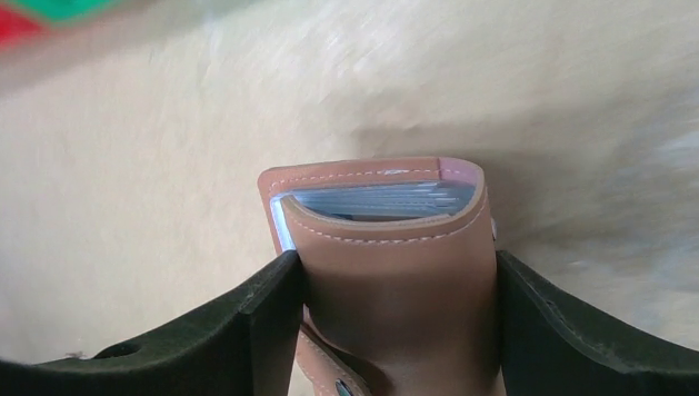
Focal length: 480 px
Quick one: depth of pixel x=340, y=216 in mm? Digits only.
143
Please report the distance between the lens and pixel x=399, y=347. [mm] Digits only.
126
distance camera pixel x=21, y=70
[mm] Digits only.
242
